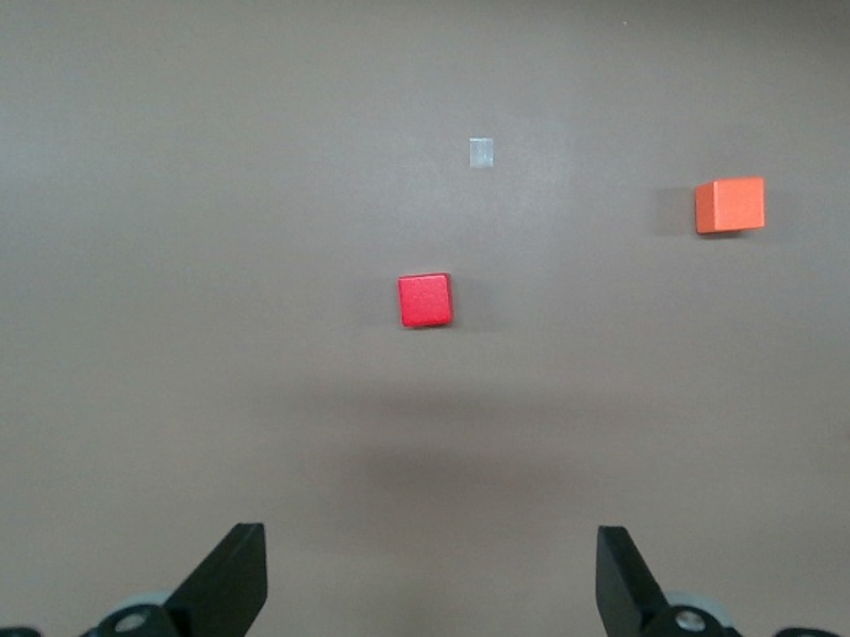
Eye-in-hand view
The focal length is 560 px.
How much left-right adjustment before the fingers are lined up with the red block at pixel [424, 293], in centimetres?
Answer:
left by 3.5
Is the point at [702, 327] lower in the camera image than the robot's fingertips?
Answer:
no
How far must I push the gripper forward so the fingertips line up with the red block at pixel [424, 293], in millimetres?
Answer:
402
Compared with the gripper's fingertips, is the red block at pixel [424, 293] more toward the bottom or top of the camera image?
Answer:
top
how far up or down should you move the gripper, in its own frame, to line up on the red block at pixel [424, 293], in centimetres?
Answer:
up by 5.9
